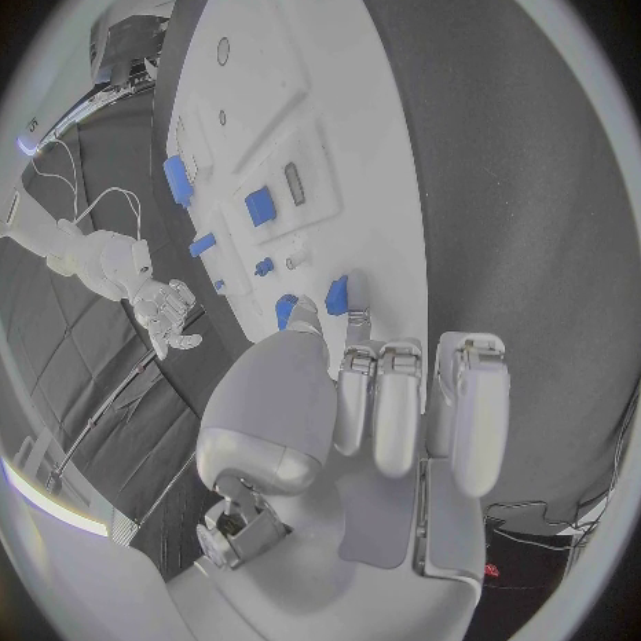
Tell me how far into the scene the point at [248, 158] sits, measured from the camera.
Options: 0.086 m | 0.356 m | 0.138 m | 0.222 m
0.138 m
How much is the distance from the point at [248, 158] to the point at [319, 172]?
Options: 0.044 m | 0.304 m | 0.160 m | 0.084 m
0.084 m
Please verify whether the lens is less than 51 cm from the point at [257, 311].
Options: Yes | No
Yes
